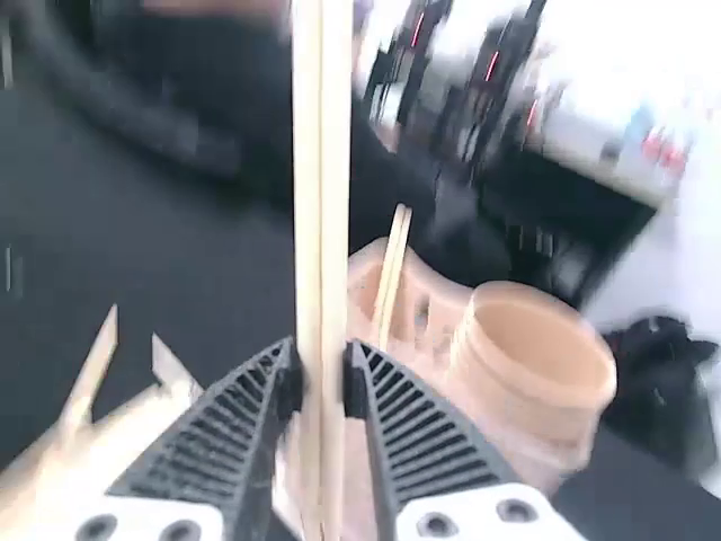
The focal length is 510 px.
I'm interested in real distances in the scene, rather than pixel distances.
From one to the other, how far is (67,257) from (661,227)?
1.20 metres

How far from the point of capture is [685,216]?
3.685ft

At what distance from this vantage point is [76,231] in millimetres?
438

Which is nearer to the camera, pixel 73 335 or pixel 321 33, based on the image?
pixel 321 33

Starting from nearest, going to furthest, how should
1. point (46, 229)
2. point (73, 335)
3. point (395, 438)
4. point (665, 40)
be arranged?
point (395, 438) < point (73, 335) < point (46, 229) < point (665, 40)

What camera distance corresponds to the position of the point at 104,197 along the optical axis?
0.48 metres

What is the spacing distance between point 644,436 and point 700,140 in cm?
64.1

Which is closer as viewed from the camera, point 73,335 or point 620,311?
point 73,335

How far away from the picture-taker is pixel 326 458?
13.2 cm

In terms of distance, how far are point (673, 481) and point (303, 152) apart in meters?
0.48

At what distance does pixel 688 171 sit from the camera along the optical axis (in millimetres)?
1109

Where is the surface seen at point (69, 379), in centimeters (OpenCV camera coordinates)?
(-18.8, 7.6, 33.9)

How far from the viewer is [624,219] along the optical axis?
1170mm

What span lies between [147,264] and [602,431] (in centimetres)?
42.3

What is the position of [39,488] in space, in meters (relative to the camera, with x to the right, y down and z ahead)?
(-0.176, 0.125, 0.286)

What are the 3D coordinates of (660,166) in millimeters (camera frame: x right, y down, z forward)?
(682, -218, 1143)

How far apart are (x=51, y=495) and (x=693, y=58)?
4.374 feet

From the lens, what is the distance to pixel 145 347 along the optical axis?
1.222ft

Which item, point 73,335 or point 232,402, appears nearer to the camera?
point 232,402

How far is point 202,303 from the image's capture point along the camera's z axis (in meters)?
0.42

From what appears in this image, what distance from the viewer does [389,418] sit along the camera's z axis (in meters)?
0.09

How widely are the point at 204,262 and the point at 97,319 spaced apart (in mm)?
105

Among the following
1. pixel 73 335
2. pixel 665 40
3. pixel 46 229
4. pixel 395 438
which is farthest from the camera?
pixel 665 40
